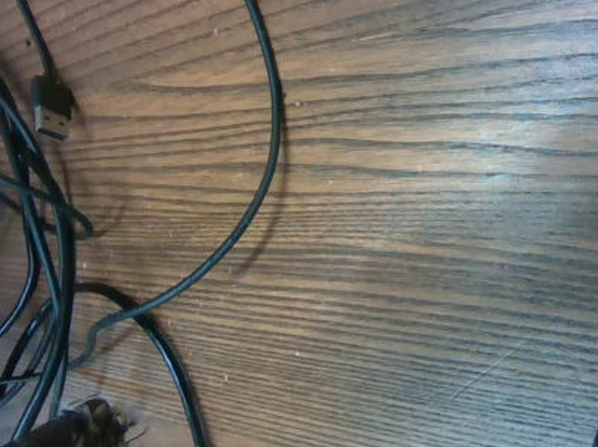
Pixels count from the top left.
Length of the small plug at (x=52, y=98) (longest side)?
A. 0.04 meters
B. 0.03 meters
B. 0.03 meters
